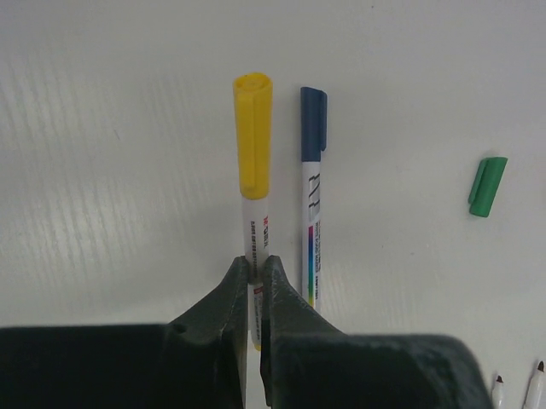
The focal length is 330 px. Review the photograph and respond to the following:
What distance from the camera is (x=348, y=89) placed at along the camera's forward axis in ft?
0.640

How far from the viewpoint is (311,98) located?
180mm

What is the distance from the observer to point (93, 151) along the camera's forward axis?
16.2 centimetres

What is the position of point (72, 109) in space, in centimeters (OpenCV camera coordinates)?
(-9.9, -4.7, 15.8)

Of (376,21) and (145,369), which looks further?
(376,21)

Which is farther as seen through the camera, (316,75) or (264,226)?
(316,75)

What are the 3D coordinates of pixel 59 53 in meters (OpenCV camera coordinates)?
(-0.103, -0.073, 0.155)

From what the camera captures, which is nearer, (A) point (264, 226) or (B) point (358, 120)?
(A) point (264, 226)

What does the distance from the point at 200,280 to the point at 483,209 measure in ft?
0.610

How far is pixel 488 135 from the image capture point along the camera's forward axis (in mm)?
224

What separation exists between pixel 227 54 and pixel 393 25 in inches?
4.12

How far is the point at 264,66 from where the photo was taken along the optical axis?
18.1 cm

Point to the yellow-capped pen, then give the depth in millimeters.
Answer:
[253, 137], 103 millimeters

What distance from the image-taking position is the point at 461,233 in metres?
0.224

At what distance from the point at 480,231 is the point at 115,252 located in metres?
0.232

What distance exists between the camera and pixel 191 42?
17.0 centimetres

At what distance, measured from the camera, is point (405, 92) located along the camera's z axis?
0.205 metres

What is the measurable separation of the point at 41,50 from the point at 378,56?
178mm
